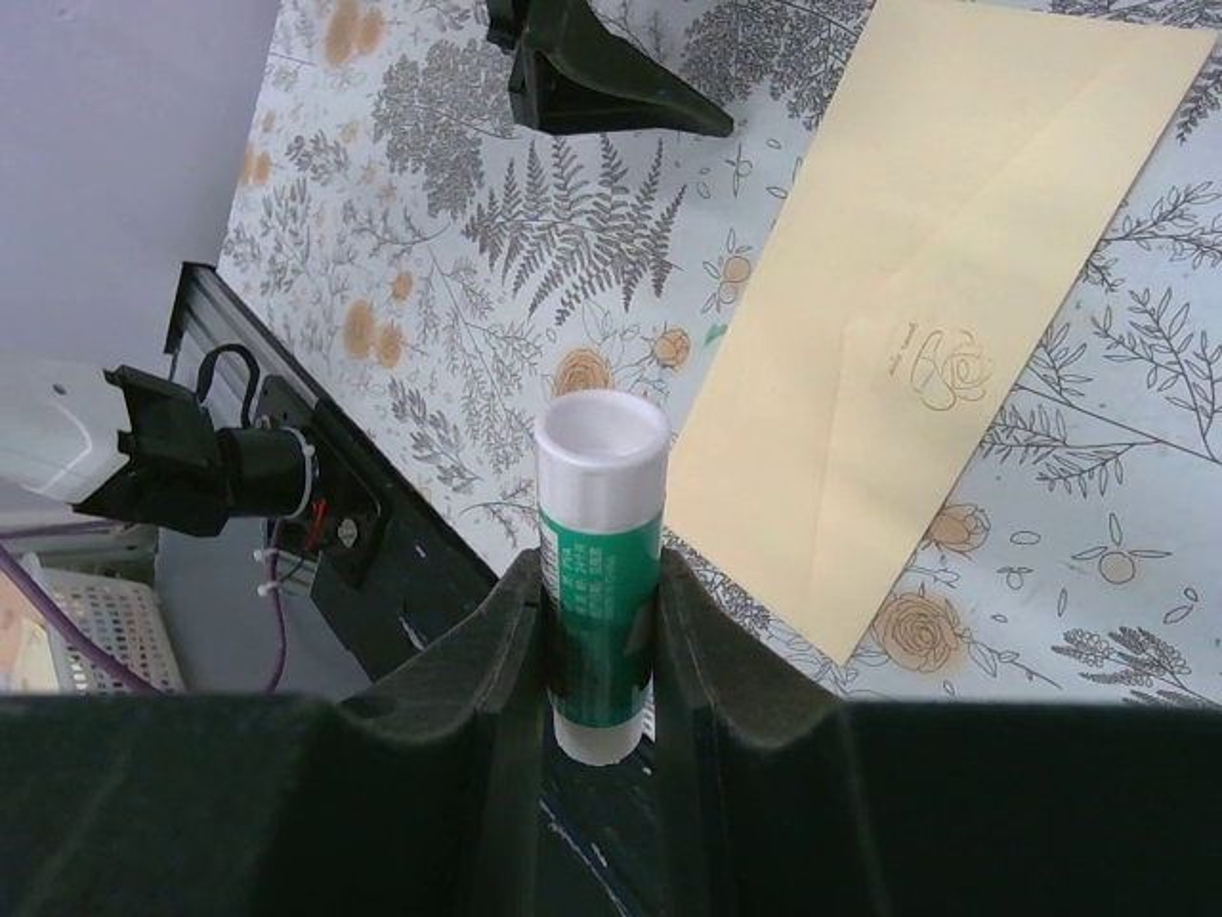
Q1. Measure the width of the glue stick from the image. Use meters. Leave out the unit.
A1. 0.018

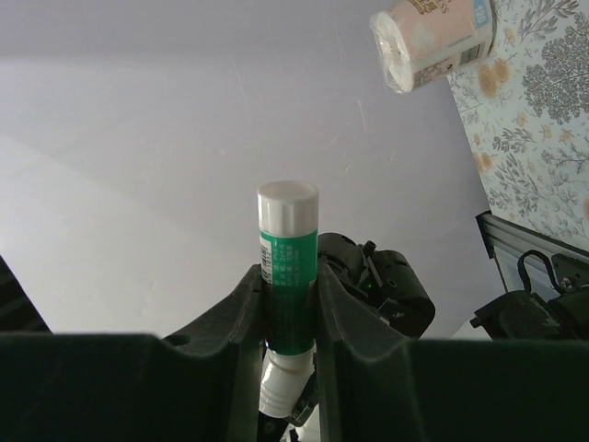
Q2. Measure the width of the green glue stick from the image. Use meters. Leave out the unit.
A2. 0.018

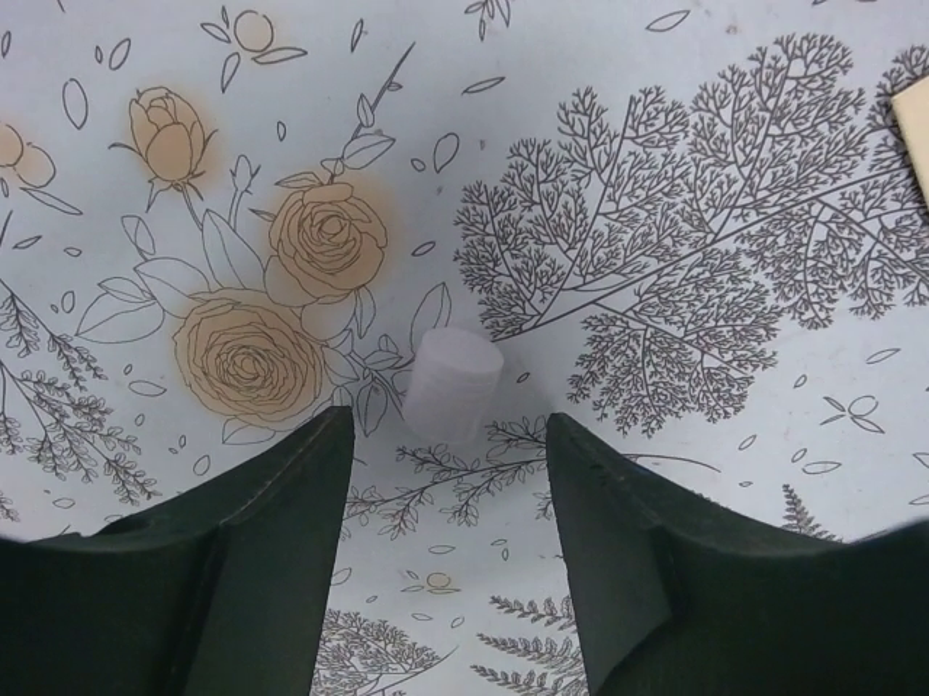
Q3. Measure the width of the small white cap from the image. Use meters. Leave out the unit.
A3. 0.021

